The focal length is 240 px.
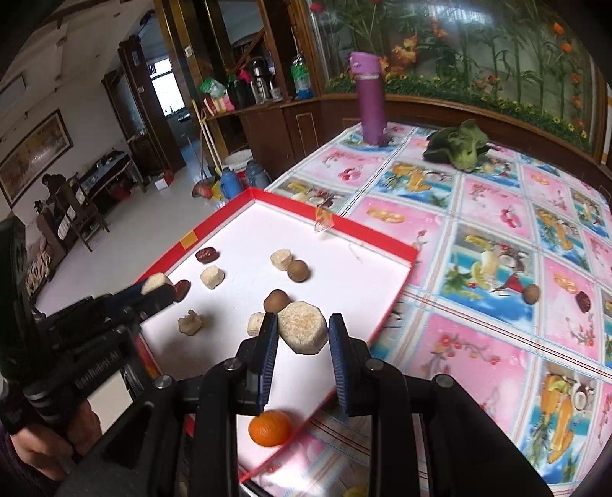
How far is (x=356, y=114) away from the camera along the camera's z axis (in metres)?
1.158

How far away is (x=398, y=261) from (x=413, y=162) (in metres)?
0.264

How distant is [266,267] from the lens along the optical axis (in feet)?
0.866

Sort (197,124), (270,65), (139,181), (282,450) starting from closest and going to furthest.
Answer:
(282,450)
(270,65)
(197,124)
(139,181)

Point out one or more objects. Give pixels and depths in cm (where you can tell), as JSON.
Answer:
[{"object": "brown fruit", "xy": [531, 293]}, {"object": "tray", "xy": [383, 248], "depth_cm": 24.4}, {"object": "purple bottle", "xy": [369, 99], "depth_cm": 39.7}, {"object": "orange", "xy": [270, 427], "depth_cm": 12.9}, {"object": "green vegetable", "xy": [461, 146], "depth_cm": 30.9}, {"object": "red date", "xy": [584, 301]}]

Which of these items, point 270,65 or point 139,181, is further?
point 139,181

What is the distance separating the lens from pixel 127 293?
0.478ft

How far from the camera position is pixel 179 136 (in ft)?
11.590

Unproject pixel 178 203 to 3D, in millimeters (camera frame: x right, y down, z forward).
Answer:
(-1320, -586, 2201)

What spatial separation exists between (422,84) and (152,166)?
12.962 feet

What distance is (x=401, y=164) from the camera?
1.270 feet

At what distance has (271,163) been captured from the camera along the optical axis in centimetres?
162.8

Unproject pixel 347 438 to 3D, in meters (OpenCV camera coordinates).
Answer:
(0.033, 0.135, 0.137)

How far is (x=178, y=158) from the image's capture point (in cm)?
302.3

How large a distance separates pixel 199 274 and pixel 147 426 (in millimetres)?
244

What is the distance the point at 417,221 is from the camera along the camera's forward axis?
279 millimetres

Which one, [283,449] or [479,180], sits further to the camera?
[479,180]

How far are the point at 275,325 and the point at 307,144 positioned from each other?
1533 mm
